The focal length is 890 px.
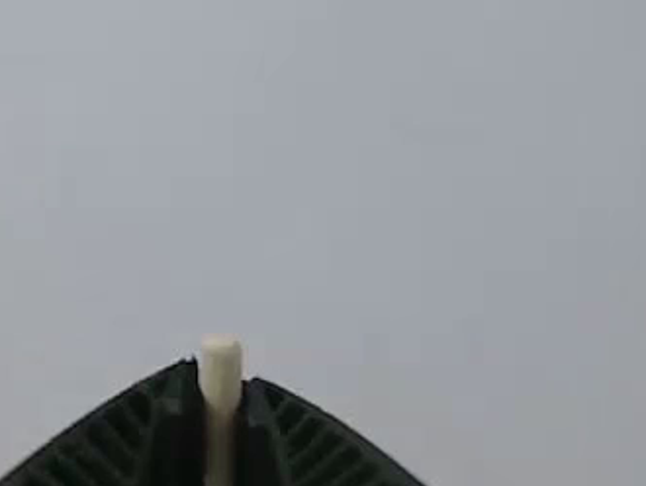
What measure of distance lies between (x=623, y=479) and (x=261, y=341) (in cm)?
18.3

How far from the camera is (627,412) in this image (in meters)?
0.411

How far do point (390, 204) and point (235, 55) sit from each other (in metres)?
0.108

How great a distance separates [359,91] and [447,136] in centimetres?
4.7

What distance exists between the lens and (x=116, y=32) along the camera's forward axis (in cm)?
46.4

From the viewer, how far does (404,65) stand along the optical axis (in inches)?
16.27

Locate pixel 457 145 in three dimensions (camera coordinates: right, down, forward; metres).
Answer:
(0.061, -0.045, 0.413)

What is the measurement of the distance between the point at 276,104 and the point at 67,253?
0.160m

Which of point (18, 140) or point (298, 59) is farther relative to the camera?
point (18, 140)

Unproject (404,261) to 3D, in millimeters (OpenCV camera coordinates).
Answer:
(39, 9, 435)

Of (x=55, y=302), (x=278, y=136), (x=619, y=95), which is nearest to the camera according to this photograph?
(x=619, y=95)

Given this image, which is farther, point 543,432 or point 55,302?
point 55,302

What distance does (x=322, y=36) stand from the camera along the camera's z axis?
0.424 m

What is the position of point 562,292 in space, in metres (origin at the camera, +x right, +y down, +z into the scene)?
(0.107, 0.022, 0.411)

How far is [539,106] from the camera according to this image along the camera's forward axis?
397 millimetres

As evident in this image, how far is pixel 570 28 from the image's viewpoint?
0.385 meters

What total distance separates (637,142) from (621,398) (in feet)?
0.374

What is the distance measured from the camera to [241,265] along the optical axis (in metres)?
0.467

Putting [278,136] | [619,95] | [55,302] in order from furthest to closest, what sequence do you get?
[55,302] → [278,136] → [619,95]

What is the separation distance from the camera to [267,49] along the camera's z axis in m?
0.436

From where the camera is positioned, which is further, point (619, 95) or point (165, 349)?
point (165, 349)

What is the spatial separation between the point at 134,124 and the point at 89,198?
0.176 feet

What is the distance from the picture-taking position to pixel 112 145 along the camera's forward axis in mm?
480
